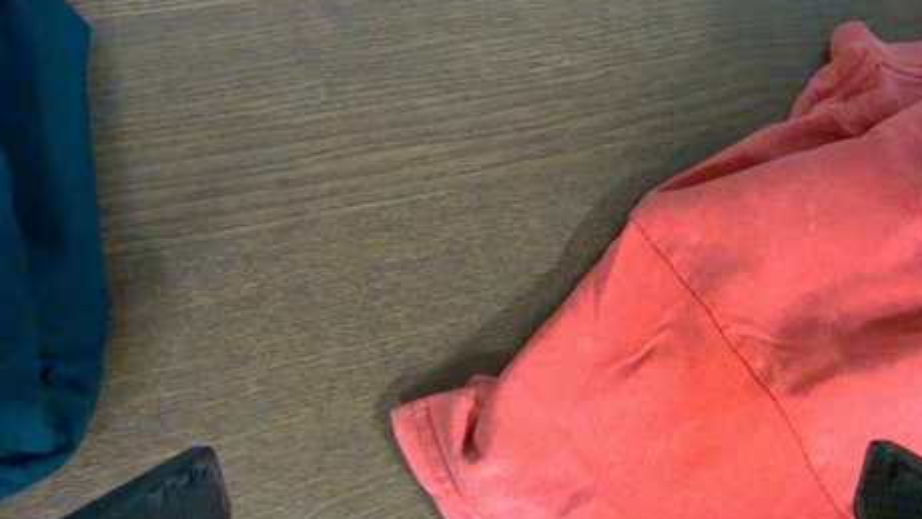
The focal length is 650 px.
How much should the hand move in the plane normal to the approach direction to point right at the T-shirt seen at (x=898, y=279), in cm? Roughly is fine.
15 cm to the right and 6 cm down

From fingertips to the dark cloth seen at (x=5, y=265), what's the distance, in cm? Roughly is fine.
21 cm

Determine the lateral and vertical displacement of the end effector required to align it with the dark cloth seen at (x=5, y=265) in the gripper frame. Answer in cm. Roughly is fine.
17 cm to the left and 2 cm down

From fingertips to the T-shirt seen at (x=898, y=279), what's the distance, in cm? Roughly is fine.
24 cm

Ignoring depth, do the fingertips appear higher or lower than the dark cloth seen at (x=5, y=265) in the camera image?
lower

